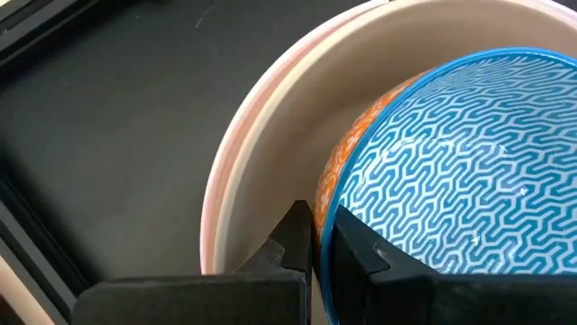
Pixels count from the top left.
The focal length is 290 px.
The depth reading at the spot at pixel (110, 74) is 19.3 cm.
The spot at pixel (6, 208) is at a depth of 17.9 cm.
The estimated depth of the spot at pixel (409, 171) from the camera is 12.1 cm.
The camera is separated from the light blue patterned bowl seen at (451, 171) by 12.4 cm.
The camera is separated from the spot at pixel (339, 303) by 7.9 cm.
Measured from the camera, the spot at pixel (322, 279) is 8.6 cm away.
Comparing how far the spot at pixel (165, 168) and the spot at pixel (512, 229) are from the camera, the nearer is the spot at pixel (512, 229).
